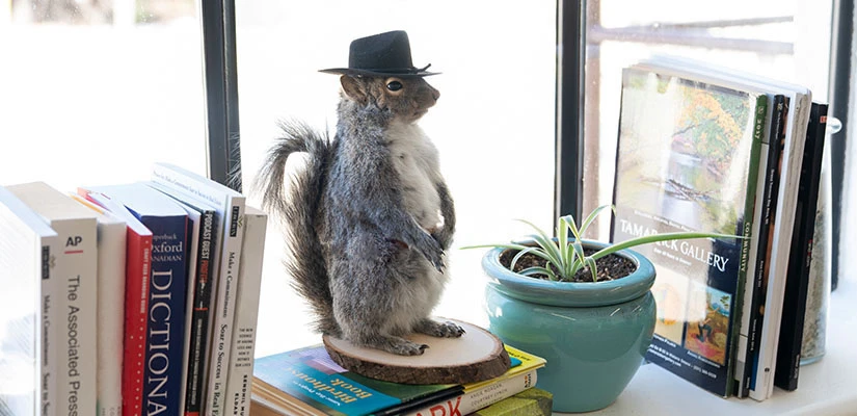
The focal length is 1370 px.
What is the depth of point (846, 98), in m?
1.55
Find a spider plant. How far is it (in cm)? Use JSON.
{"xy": [574, 249], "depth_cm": 122.5}
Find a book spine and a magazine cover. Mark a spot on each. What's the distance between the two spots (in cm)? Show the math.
Book spine: at (781, 249), depth ≈ 121.2 cm
Magazine cover: at (690, 192), depth ≈ 125.2 cm
Offset in the image plane ≈ 8.9 cm
Depth offset = 125.2 - 121.2 = 4.0 cm
Total distance = √(offset in the image plane² + depth offset²) = √(8.9² + 4.0²) = 9.8 cm
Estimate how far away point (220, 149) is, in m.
1.25
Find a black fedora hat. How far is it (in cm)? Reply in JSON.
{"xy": [381, 57], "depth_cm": 109.5}
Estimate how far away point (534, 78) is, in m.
1.45
